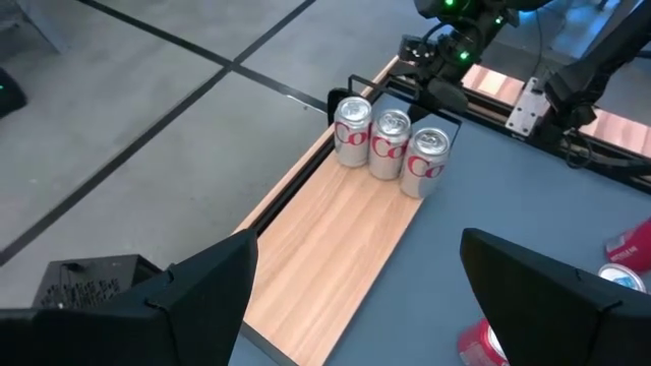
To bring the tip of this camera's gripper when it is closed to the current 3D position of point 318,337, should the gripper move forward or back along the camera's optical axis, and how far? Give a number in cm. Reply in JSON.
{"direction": "forward", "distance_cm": 36.5}

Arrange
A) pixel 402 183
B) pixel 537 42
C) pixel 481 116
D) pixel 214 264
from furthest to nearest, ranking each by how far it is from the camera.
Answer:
pixel 537 42 → pixel 481 116 → pixel 402 183 → pixel 214 264

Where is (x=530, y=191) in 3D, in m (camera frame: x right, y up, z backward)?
(0.403, -0.010, -0.653)

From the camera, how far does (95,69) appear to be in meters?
2.305

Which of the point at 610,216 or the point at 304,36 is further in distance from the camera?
the point at 304,36

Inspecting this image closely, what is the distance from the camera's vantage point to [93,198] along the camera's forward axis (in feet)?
5.595

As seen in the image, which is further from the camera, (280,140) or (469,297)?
(280,140)

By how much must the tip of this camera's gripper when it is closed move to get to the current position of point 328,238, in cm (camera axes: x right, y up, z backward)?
(-1.1, -6.9, -45.4)

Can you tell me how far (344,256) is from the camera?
54.3 cm

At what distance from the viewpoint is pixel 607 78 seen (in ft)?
1.825

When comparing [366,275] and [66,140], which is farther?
[66,140]

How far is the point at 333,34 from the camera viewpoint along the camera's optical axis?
96.96 inches

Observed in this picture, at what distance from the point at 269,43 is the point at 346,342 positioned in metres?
2.358

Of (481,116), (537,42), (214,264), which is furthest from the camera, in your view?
(537,42)

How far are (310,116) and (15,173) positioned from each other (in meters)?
1.684

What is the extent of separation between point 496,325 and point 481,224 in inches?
22.94

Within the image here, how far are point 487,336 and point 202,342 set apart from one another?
1.381 ft

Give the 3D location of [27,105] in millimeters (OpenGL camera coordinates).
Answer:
(-1959, 531, -2125)

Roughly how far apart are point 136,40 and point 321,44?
4.652ft

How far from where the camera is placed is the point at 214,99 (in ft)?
6.876

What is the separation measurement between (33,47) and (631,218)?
355.2 cm

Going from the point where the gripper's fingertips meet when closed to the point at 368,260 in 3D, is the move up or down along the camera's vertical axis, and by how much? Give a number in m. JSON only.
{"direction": "down", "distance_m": 0.102}

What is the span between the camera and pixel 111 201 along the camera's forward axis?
1.694 meters

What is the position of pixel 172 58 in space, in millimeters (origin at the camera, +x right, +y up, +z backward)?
(-1119, 918, -2343)

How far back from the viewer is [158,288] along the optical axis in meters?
0.066

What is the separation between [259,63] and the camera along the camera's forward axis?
2.298 metres

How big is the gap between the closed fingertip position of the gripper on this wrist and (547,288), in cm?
5.4
